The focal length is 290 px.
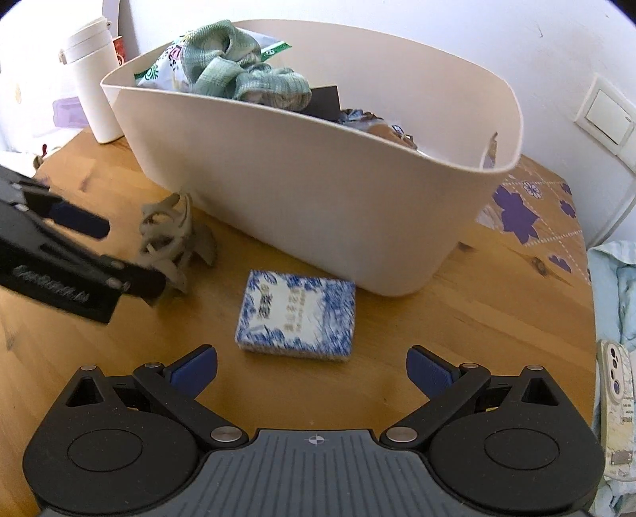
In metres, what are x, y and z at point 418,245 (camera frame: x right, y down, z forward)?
(0.046, -0.015, 0.127)

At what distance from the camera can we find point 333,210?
13.0 cm

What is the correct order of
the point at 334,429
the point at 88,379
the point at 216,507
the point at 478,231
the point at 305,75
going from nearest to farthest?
the point at 216,507 → the point at 88,379 → the point at 334,429 → the point at 478,231 → the point at 305,75

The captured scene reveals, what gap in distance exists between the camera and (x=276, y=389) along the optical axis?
6.19 inches

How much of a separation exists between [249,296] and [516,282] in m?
0.200

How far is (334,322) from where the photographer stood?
0.157m

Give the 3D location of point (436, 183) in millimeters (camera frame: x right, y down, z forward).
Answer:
(40, -32, 90)

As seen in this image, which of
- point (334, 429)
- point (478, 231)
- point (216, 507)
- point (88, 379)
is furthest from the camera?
point (478, 231)

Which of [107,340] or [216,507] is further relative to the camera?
[107,340]

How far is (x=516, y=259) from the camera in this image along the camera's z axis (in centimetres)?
21.0

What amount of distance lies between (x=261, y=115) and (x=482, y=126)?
18.9 centimetres

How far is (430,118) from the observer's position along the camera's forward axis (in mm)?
231

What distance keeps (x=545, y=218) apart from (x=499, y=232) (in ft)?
0.283

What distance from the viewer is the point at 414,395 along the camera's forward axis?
15.7 cm

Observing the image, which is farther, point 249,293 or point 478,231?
point 478,231

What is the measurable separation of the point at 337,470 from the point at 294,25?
334mm

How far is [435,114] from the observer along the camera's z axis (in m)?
0.224

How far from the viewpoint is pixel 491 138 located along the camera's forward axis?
0.556ft

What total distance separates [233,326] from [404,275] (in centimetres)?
10.4

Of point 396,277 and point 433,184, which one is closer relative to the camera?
point 433,184

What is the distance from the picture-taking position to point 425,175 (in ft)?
0.293

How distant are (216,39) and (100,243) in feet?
0.606

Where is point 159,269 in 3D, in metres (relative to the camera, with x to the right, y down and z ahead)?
(-0.093, -0.006, 0.158)
